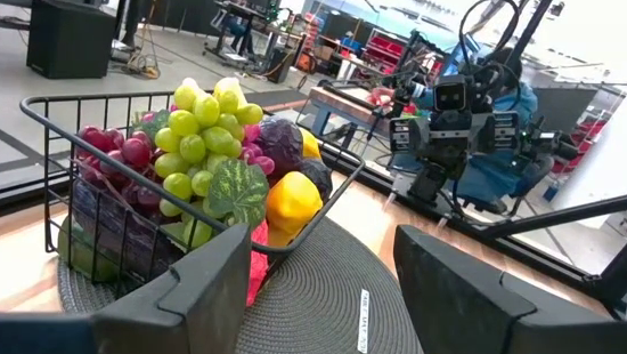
Q: Depth reading at the spot at 65,50, in millimeters? Digits only.
A: 2770
Q: Compute the depth of the spot at 252,123 in camera coordinates. Measure in millimeters. Digits only.
A: 292
Q: How far away from the viewer does the spot at 342,109 sit, in millimeters? Digits only.
A: 1797
